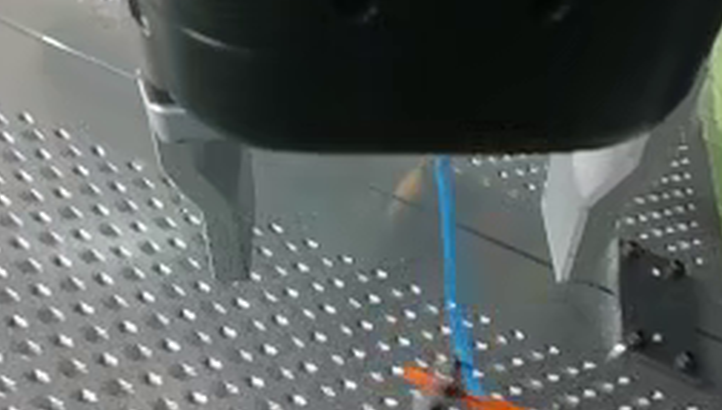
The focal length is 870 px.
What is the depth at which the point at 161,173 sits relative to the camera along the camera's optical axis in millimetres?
456

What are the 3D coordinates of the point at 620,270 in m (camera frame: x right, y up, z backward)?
(0.157, -0.040, -0.532)

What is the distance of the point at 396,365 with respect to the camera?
0.416 metres

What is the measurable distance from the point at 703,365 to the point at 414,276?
6.98 inches

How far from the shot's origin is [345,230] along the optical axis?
0.475 metres

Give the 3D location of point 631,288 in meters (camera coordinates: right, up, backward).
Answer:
(0.161, -0.050, -0.523)

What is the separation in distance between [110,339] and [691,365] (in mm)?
316

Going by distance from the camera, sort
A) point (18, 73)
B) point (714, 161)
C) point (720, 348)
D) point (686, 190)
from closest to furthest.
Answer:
point (18, 73) < point (720, 348) < point (686, 190) < point (714, 161)

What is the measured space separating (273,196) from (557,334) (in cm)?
17.2

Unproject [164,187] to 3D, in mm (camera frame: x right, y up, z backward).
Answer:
(-102, 9, -449)

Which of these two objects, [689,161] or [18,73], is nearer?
[18,73]

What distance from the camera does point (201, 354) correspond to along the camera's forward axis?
1.246 ft

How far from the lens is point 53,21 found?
20.37 inches

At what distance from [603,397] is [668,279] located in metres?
0.126

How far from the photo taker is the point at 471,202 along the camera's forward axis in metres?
0.538

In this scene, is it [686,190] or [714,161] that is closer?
[686,190]

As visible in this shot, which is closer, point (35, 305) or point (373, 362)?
point (35, 305)

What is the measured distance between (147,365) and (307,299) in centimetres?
9.1

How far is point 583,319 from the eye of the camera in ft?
1.616

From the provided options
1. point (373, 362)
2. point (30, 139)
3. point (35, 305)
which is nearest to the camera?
point (35, 305)

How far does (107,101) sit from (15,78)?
4.9cm

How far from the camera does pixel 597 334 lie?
48.7cm

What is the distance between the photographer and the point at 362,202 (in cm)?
49.9
